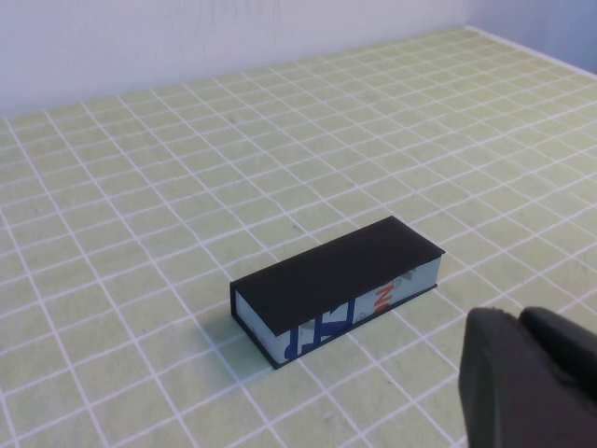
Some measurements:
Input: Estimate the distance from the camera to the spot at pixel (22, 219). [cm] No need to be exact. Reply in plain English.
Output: The z-distance from the camera to the spot at pixel (22, 219) is 55 cm.
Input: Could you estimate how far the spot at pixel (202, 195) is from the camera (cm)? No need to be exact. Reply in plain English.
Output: The depth of the spot at pixel (202, 195) is 59 cm.
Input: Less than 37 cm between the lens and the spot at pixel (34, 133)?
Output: No
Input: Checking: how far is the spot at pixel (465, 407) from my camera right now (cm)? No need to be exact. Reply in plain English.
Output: The spot at pixel (465, 407) lies at roughly 11 cm from the camera.
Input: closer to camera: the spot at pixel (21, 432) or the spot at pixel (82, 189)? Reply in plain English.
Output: The nearer to the camera, of the spot at pixel (21, 432) and the spot at pixel (82, 189), is the spot at pixel (21, 432).
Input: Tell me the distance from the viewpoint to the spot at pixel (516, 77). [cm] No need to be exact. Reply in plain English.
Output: The spot at pixel (516, 77) appears at a camera distance of 83 cm.
